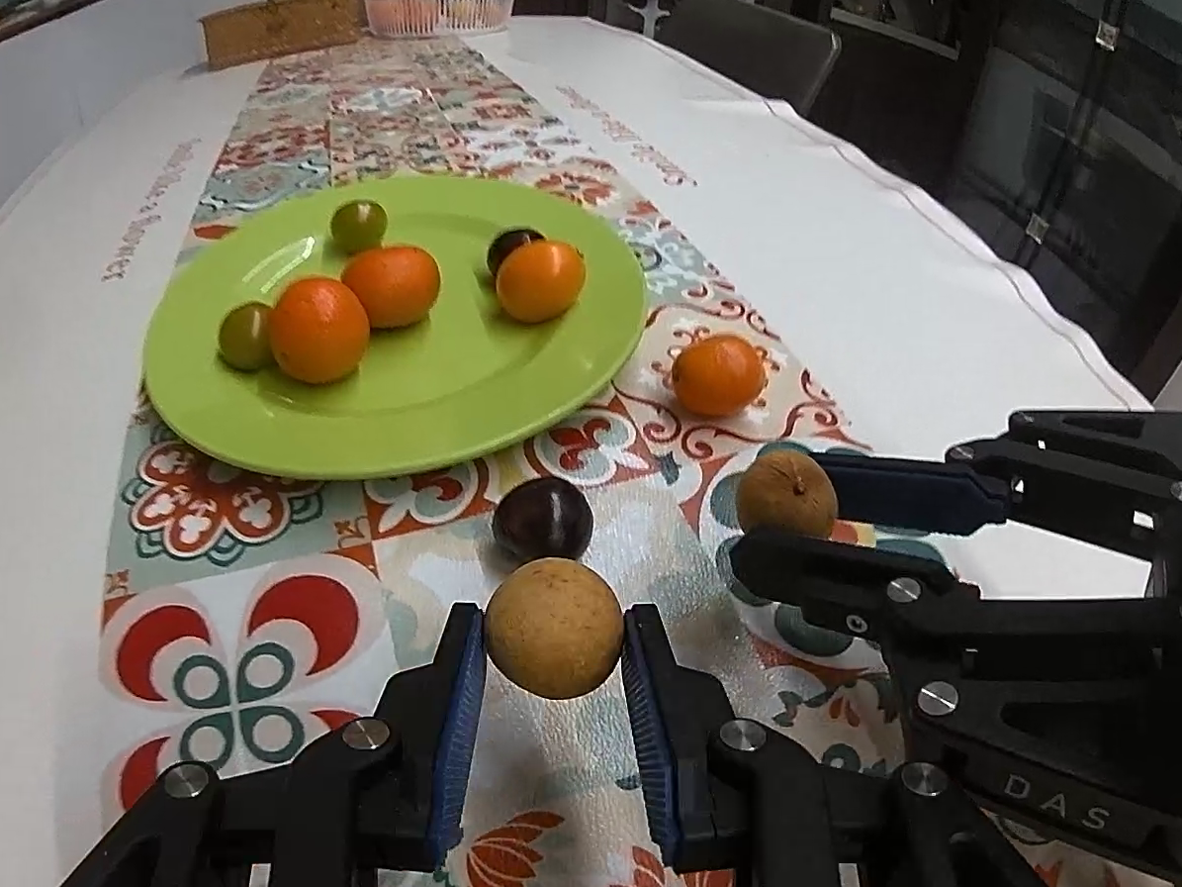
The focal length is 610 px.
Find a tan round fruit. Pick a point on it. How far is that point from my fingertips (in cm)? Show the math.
Where the fingertips would meet: pixel (551, 625), depth ≈ 13.1 cm
Tan round fruit: pixel (557, 627), depth ≈ 11.0 cm
Ahead = object depth - fingertip depth = 11.0 - 13.1 = -2.1 cm
Right of the fingertips ≈ 0.1 cm
Down from the fingertips ≈ -0.5 cm
Total distance = √(ahead² + right² + down²) = √((-2.1)² + 0.1² + (-0.5)²) = 2.2 cm
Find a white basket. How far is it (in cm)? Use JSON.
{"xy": [419, 10], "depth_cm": 71.4}
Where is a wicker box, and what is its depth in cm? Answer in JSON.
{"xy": [320, 19], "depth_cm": 70.9}
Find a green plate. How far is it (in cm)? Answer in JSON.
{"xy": [441, 390], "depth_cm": 22.3}
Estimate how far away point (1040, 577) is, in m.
0.19
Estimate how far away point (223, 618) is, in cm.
16.3
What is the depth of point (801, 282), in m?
0.31
